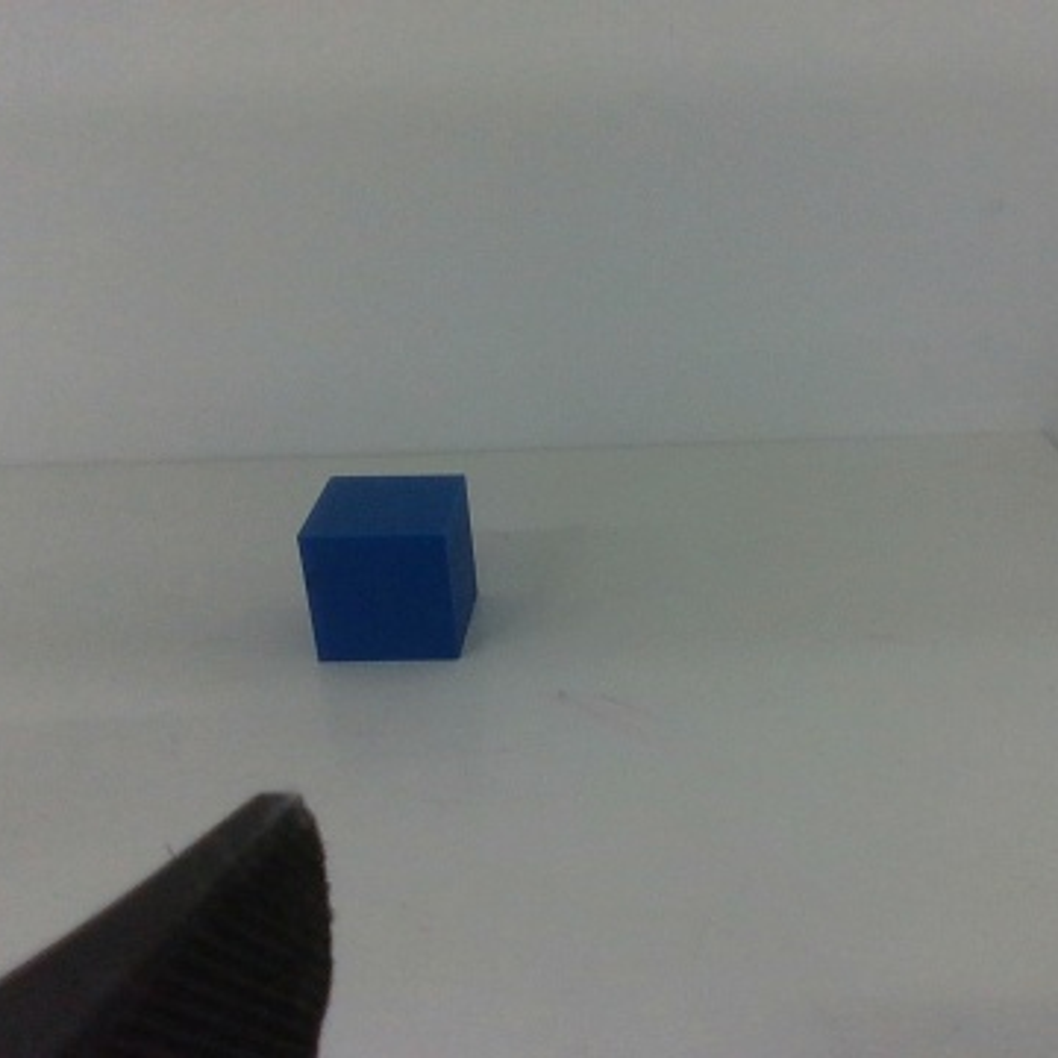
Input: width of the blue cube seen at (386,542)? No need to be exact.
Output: That'd be about 6 centimeters.
